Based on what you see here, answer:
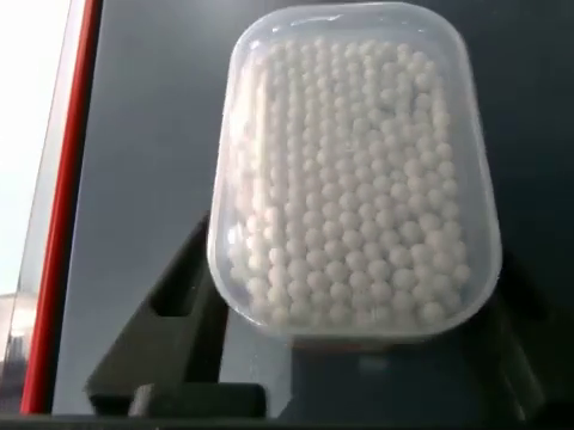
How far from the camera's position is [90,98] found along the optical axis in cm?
22.5

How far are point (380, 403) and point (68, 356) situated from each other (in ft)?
0.413

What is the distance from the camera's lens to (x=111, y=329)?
0.166 metres

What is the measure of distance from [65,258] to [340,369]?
13.6cm

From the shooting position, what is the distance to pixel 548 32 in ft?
0.650

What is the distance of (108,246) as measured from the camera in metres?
0.181

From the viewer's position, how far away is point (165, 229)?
0.181 meters

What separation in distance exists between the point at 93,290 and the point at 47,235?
0.040m

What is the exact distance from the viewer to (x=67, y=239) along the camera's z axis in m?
0.192

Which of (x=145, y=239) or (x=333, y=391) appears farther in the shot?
(x=145, y=239)

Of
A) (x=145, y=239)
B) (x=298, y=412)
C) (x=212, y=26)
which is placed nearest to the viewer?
(x=298, y=412)

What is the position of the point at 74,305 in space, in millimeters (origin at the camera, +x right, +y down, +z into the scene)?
(-91, 39, 172)

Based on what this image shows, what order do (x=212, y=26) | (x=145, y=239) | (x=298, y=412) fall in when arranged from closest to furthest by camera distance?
(x=298, y=412) → (x=145, y=239) → (x=212, y=26)

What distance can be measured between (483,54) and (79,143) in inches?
8.57

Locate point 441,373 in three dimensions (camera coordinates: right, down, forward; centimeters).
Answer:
(5.8, 5.9, 14.3)

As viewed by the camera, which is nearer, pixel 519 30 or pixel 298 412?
pixel 298 412

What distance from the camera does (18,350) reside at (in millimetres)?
170

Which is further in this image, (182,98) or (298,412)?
(182,98)

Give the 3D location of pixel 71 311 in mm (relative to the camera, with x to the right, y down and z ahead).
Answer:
(-92, 41, 171)

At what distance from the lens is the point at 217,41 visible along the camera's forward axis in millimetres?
223

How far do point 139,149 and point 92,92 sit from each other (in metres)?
0.052

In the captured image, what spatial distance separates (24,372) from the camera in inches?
6.52

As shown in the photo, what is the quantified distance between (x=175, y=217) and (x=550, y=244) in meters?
0.162
